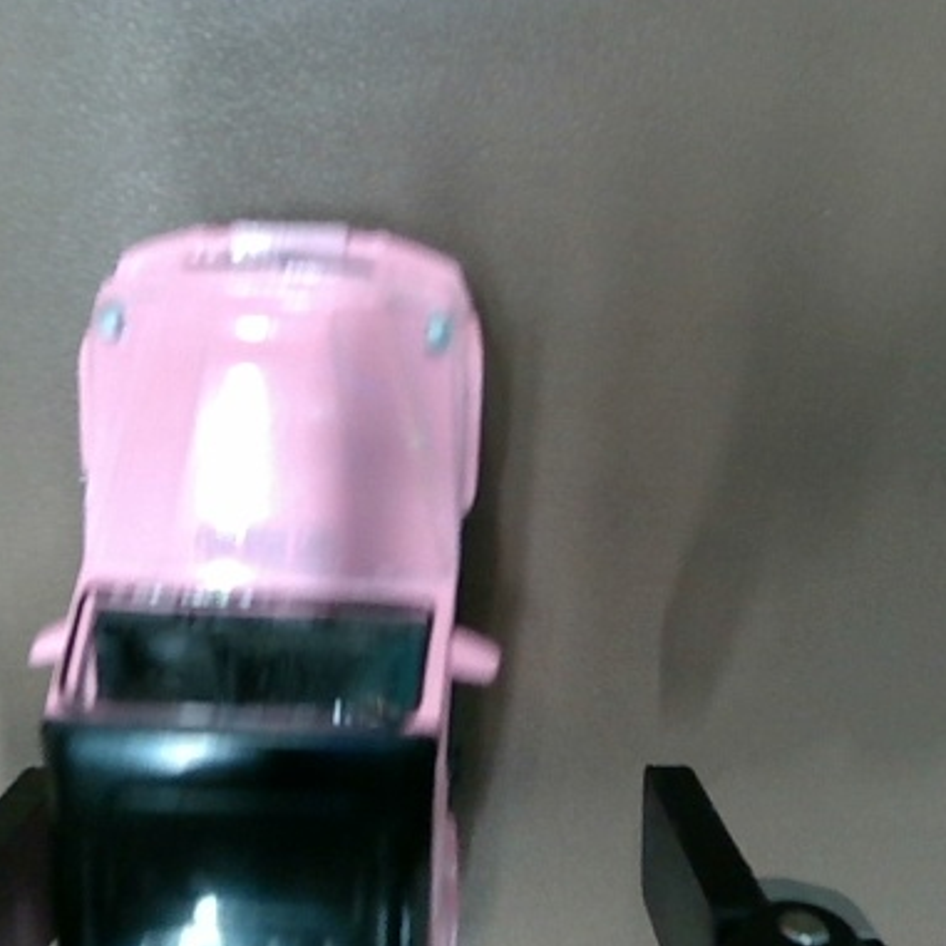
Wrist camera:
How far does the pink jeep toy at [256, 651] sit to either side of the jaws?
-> Left by 1.1 cm.
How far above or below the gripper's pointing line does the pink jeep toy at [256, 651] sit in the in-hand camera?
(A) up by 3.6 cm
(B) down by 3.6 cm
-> (A) up by 3.6 cm
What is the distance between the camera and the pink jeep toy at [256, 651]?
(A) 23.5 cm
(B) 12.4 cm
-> (B) 12.4 cm
